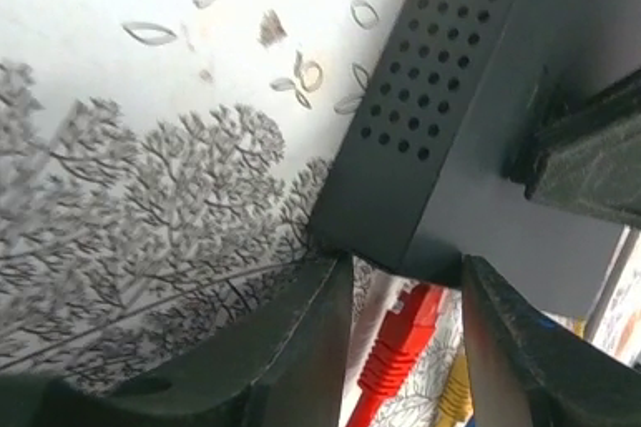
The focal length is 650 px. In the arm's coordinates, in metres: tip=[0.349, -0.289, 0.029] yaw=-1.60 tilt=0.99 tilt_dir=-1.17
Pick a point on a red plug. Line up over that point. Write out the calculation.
Red plug: at (409, 324)
Where the gripper would land: (402, 267)
Gap right in the picture ≈ 0.004 m
Gap up in the picture ≈ -0.020 m
Picture right, in the arm's axes = (cos(yaw), sin(yaw)) = (cos(-1.60), sin(-1.60)) = (-0.029, -1.000)
Picture up, in the arm's axes = (-sin(yaw), cos(yaw)) = (1.000, -0.029)
Move = gap right × picture right + gap up × picture up = 0.004 × (-0.029, -1.000) + (-0.020) × (1.000, -0.029) = (-0.020, -0.003) m
New position = tip + move = (0.349, -0.289) + (-0.020, -0.003) = (0.329, -0.292) m
Length of the move = √((-0.020)² + (-0.003)²) = 0.02022 m
Lined up before moving (within 0.02 m)? 0.02022 ≥ 0.02, so no
